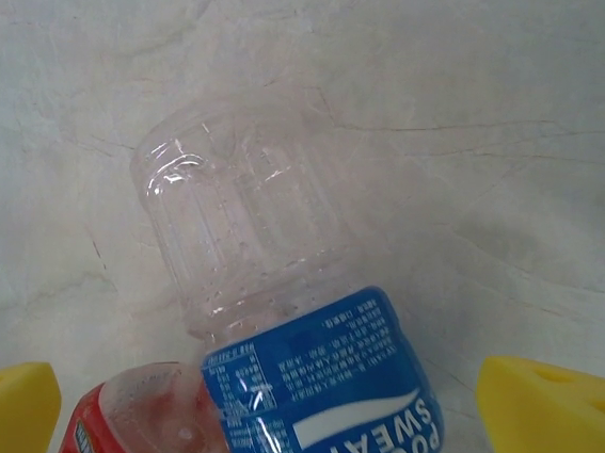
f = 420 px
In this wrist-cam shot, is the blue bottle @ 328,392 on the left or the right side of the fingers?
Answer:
Right, that's it.
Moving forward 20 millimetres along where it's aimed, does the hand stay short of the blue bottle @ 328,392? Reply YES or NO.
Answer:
NO
